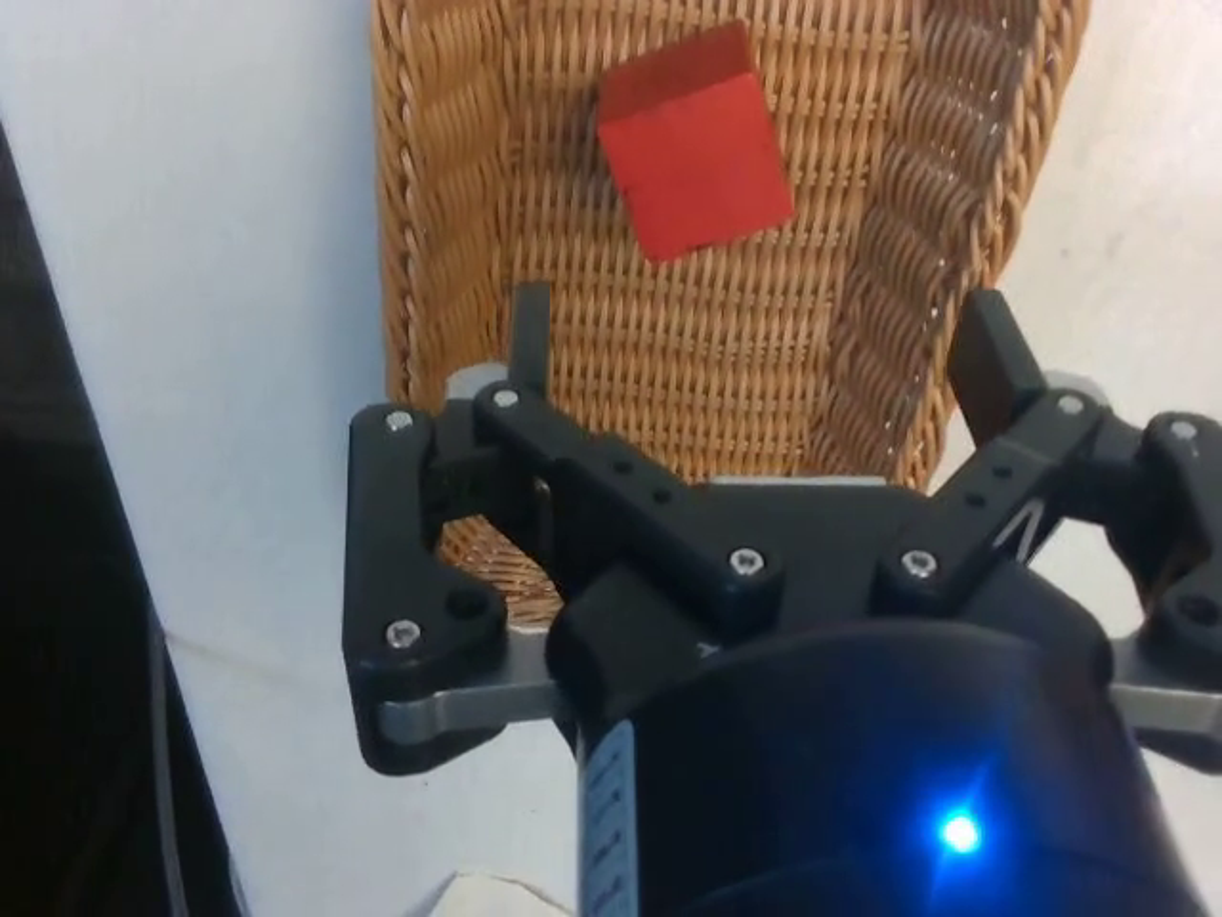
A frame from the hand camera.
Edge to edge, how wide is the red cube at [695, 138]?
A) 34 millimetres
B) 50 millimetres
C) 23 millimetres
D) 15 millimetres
B
